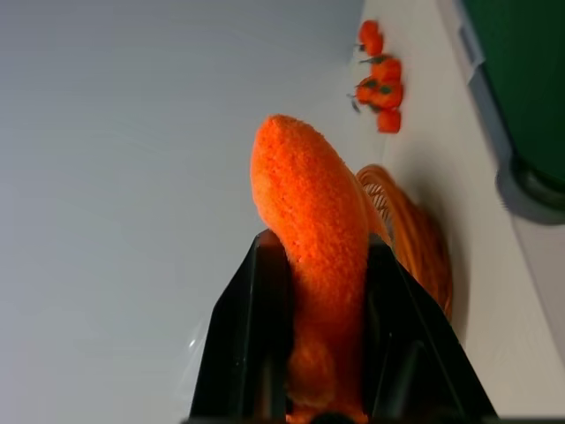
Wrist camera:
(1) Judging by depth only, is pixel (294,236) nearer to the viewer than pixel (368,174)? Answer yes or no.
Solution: yes
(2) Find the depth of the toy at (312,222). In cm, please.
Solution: approximately 7.3 centimetres
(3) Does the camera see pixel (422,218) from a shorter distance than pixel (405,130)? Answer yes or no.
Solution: yes
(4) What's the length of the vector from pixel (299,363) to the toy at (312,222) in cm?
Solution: approximately 2.8 centimetres
